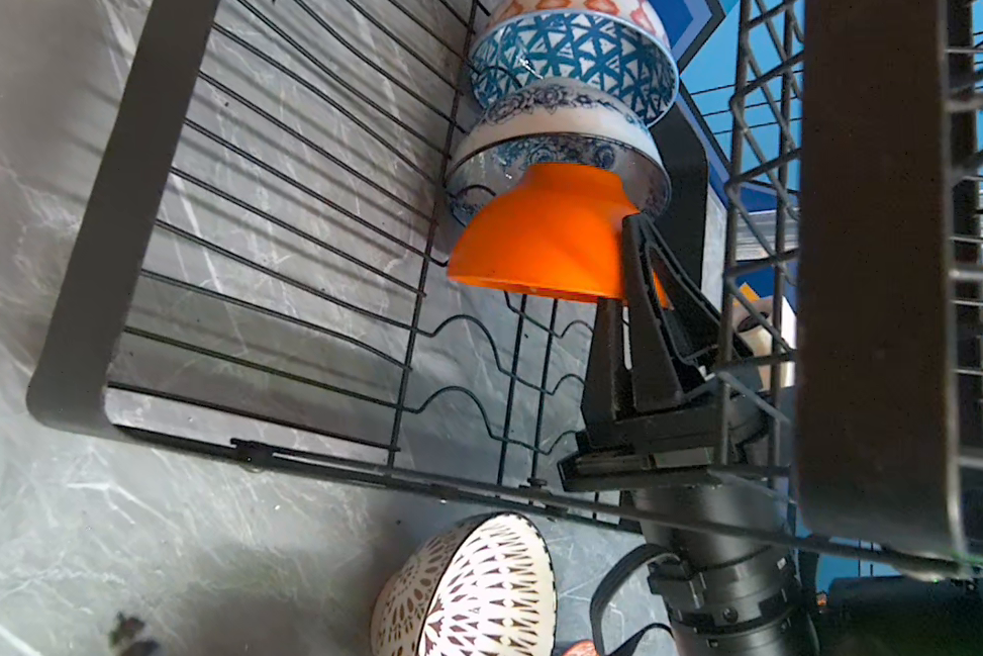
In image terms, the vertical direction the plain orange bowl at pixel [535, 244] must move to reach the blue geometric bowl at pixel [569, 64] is up.
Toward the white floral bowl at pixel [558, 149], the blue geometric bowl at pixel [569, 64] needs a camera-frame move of 7 mm to the left, 43 mm down and 19 mm back.
